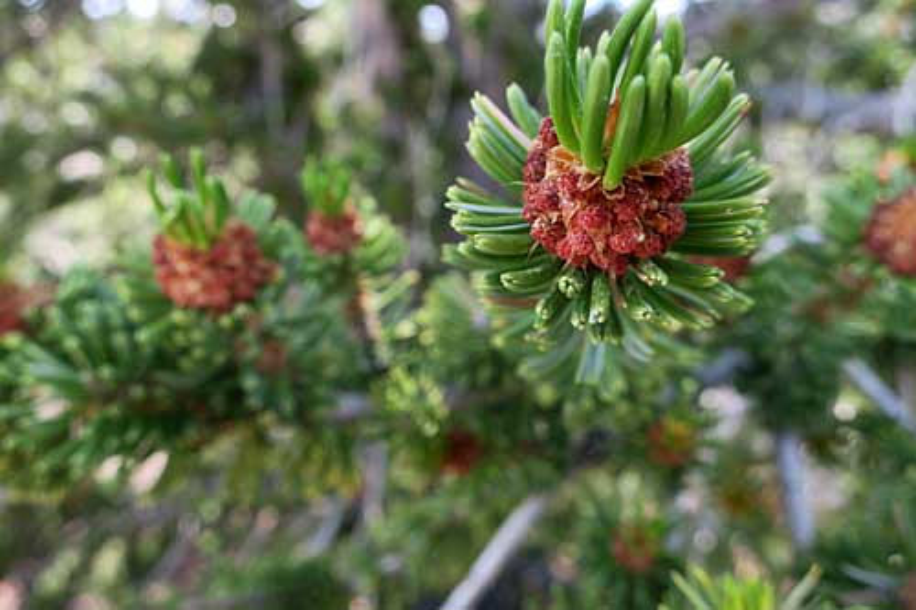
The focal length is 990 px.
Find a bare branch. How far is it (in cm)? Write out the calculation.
Pixel: (796, 490)
Opposite edges: (786, 431), (805, 550)
Span in pixels = √((805 - 786)² + (550 - 431)²) = 121 px
True span ≈ 5.0 cm
Depth = focal length · true span / span in pixels = 990 · 5.0 / 121 = 40.9 cm
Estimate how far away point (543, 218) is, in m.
0.224
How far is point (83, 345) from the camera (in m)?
0.317
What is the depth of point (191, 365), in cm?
32.0
